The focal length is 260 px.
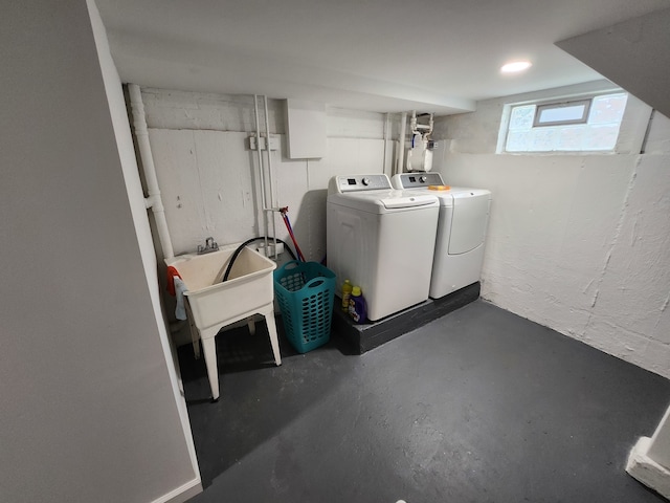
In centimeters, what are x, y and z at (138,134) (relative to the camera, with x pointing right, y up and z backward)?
(-113, 67, -152)

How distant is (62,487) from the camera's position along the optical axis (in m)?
0.86

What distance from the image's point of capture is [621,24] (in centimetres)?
94

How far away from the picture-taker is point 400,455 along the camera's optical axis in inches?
48.9

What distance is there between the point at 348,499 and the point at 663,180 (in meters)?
2.37

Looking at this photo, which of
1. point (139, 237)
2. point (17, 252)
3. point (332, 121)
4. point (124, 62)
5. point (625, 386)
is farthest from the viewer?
point (332, 121)

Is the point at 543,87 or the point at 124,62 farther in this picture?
the point at 543,87

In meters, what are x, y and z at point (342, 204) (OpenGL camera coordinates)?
(0.06, 0.36, -2.01)

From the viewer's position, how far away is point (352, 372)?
68.2 inches

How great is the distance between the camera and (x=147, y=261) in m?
0.95

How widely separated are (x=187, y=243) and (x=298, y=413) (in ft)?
4.38

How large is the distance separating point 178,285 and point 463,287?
2.25 m

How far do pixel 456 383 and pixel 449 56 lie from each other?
1.83 meters

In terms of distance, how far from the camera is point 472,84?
1792mm

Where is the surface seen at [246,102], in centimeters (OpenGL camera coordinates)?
(-63, 106, -187)

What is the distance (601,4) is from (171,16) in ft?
4.69

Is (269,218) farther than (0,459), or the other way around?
(269,218)

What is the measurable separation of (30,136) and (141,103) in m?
1.13

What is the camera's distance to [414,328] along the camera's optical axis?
2.14 meters

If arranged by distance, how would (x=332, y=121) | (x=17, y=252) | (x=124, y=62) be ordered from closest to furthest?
(x=17, y=252) < (x=124, y=62) < (x=332, y=121)

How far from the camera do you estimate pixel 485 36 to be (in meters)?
1.08

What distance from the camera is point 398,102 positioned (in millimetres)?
1974

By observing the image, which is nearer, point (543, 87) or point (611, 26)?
point (611, 26)
